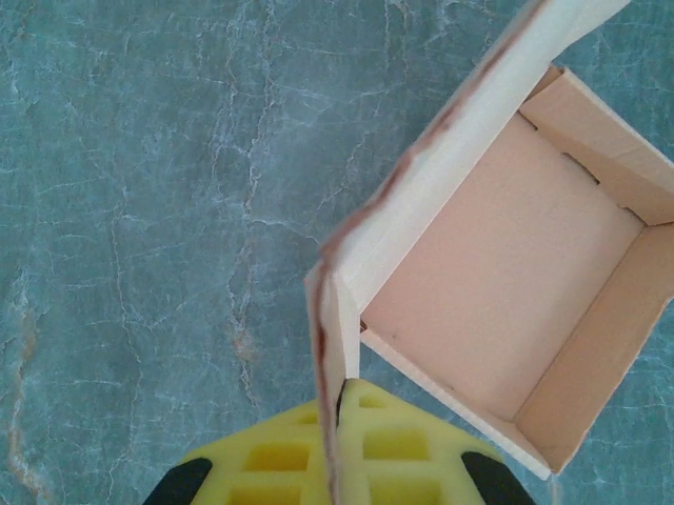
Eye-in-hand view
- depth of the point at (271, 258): 0.207 m
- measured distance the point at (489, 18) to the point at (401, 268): 0.148 m
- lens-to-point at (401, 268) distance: 0.209 m
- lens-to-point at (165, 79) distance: 0.207 m
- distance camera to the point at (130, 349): 0.198 m
